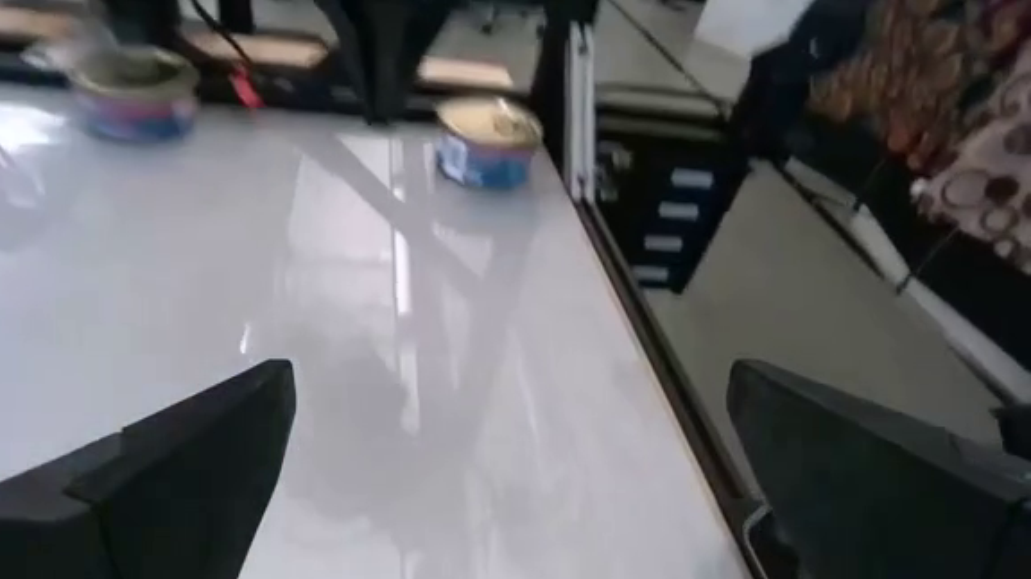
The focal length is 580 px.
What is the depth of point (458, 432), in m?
0.29
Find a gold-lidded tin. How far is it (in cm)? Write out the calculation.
Location: (490, 138)
Edge pixels: (440, 143), (538, 143)
Size in pixels = 538 − 440 = 98 px
Actual size ≈ 7.9 cm
Depth = focal length × actual size / size in pixels = 580 × 7.9 / 98 = 46.8 cm
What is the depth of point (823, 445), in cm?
8.3
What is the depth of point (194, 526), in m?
0.07
